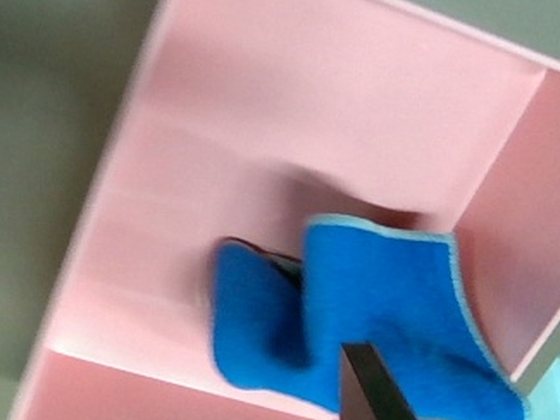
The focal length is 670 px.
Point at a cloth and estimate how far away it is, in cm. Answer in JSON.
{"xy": [376, 315], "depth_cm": 33.9}
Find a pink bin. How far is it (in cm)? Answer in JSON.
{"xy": [324, 76], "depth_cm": 38.0}
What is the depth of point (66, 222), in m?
0.415
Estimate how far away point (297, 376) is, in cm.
33.5
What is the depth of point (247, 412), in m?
0.462
